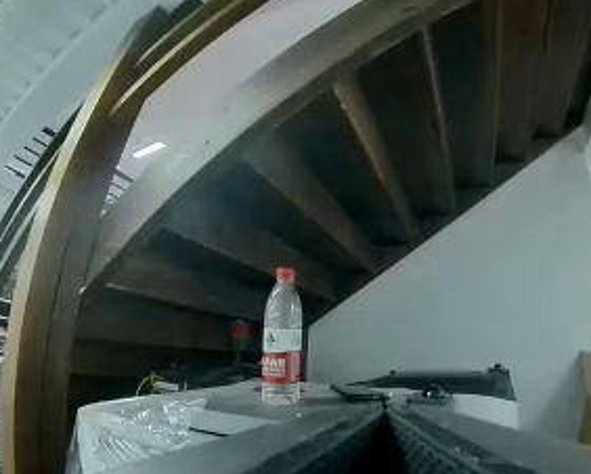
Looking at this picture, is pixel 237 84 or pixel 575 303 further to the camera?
pixel 575 303

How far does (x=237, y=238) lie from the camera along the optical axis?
41.93 inches

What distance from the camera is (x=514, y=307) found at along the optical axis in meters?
1.30

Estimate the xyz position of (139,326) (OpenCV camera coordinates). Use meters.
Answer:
(-0.584, 0.317, 1.135)

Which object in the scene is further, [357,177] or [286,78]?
[357,177]

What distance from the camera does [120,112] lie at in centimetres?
97.2

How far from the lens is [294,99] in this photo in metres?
0.69

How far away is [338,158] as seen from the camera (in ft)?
3.19

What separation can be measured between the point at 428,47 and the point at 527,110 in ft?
2.63

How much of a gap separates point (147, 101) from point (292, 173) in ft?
1.80

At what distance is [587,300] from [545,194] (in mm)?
627

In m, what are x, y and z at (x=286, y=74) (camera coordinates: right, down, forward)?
(-0.034, -0.384, 0.720)

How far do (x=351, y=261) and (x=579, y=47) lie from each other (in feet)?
4.61

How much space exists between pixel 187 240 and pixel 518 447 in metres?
0.92

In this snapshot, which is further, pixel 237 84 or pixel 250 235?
pixel 250 235

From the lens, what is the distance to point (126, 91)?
1.00 m

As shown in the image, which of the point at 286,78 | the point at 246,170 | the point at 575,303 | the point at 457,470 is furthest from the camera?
the point at 575,303

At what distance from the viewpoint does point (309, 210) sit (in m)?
1.04

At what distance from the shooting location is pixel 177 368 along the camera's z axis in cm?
129.9

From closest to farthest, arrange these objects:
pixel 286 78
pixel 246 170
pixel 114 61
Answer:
pixel 286 78 → pixel 246 170 → pixel 114 61

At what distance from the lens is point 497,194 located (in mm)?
1486

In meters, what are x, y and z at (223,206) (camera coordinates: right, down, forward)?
(-0.227, -0.095, 1.010)

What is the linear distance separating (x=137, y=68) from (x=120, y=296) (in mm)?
772
